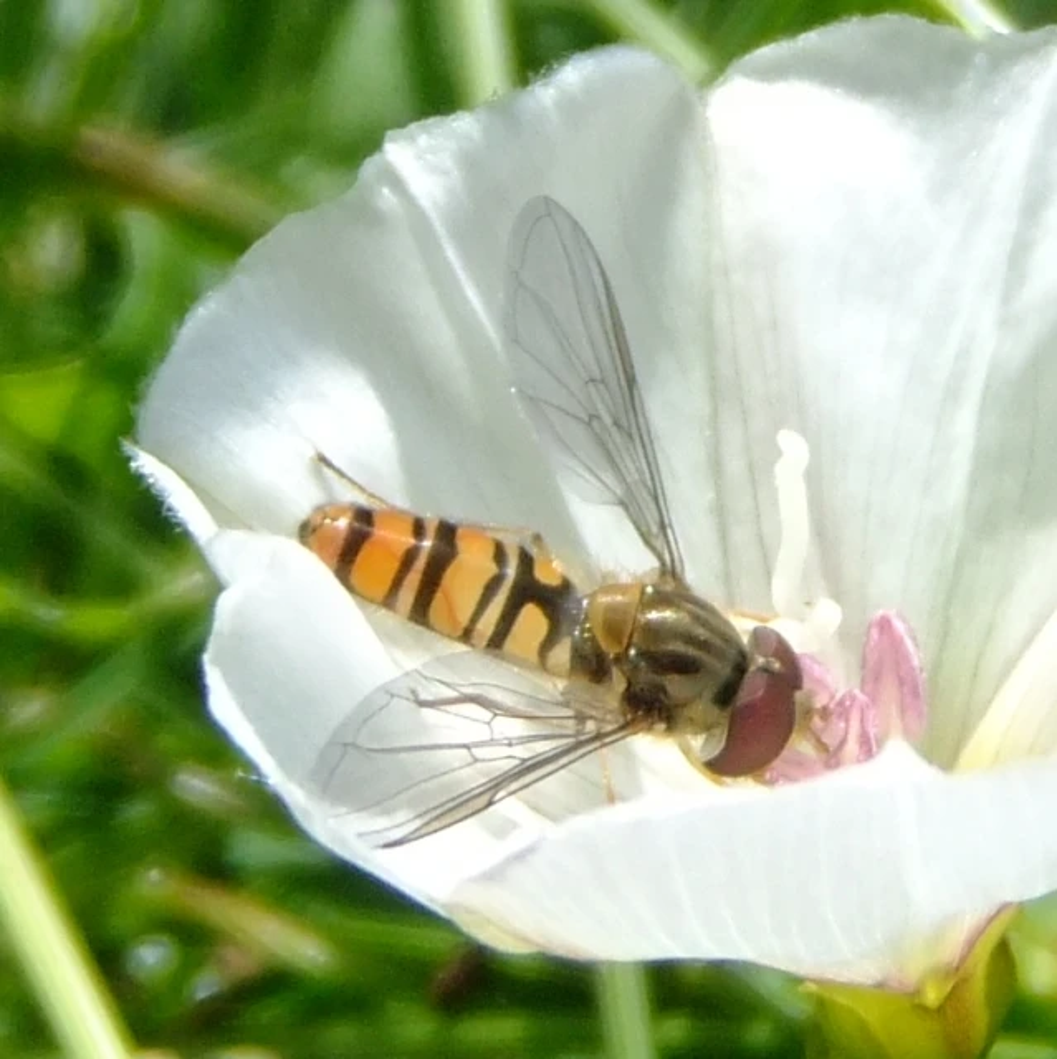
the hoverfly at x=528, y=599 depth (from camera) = 2 inches
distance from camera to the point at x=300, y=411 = 2 inches
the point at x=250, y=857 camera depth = 3 inches
